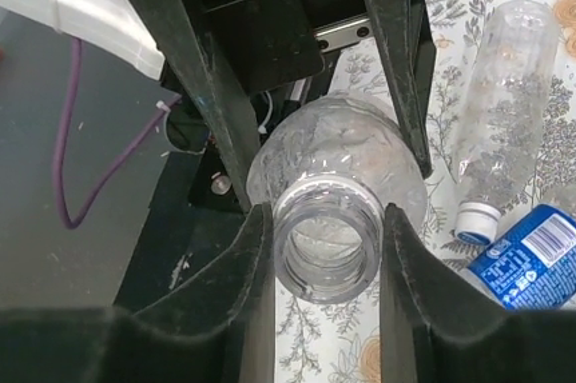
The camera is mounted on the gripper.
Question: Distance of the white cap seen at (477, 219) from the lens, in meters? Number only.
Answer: 0.382

